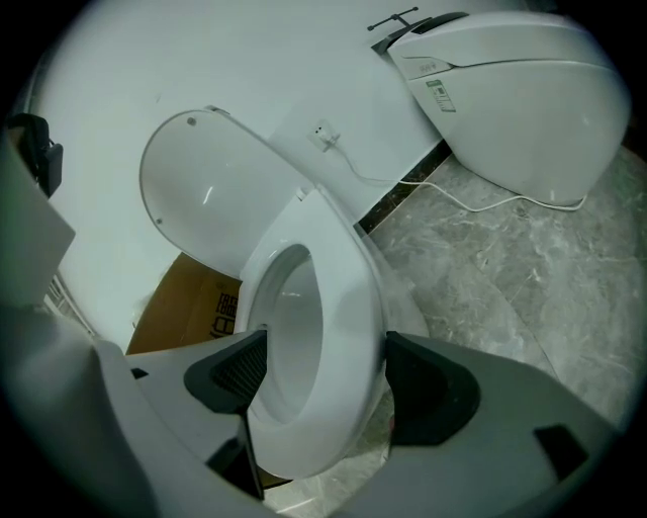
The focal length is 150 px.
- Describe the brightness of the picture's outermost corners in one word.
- Dark
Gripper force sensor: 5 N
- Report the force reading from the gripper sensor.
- 5 N
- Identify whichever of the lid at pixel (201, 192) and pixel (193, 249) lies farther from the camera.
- Pixel (193, 249).
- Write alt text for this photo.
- A robot gripper reaches toward a white toilet with its lid up, with another white unit standing on a grey marbled floor.
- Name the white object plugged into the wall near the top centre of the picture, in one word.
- Plug
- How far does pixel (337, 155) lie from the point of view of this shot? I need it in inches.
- 18.9 inches.
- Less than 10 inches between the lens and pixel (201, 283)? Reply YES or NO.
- NO.
